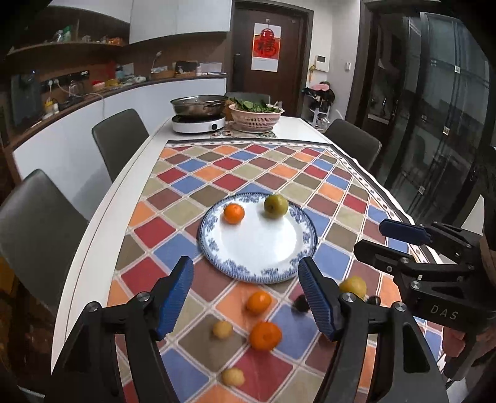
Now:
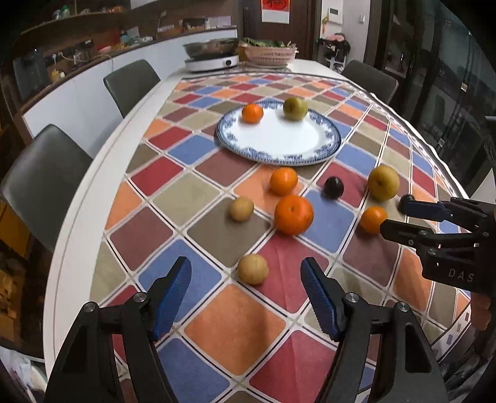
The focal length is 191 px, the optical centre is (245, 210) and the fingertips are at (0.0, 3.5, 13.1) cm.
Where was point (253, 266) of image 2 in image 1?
[233, 378]
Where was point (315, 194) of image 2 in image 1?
[287, 309]
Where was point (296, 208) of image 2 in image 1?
[267, 336]
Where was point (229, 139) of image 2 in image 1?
[211, 248]
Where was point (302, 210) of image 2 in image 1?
[272, 338]
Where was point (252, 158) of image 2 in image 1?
[232, 276]
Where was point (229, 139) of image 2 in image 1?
[210, 249]
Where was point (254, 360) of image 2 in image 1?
out of view
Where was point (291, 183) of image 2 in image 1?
[265, 304]
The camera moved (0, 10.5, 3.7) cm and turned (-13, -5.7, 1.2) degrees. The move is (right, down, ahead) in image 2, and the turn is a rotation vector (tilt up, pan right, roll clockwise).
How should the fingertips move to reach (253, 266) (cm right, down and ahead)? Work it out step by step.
In image 1: (233, 378)
Lens distortion: too large to triangulate
Depth ≈ 15.7 cm
Right of the camera = (x - centre x) * depth / focal length = (253 - 245) * 15.7 / 191 = 0.7 cm
Down from the camera = (y - centre y) * depth / focal length = (266 - 210) * 15.7 / 191 = 4.6 cm
Offset = (right, down, depth) - fingertips = (0.7, 4.6, 15.7) - (0.0, 3.5, 13.1) = (0.7, 1.1, 2.6) cm
Between the fingers? no
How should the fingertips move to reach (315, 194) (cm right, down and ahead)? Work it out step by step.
In image 1: (287, 309)
Lens distortion: too large to triangulate
Depth ≈ 23.1 cm
Right of the camera ≈ 8.9 cm
Down from the camera ≈ -2.1 cm
Offset = (right, down, depth) - fingertips = (8.9, -2.1, 23.1) - (0.0, 3.5, 13.1) = (8.9, -5.6, 10.0) cm
Between the fingers? no
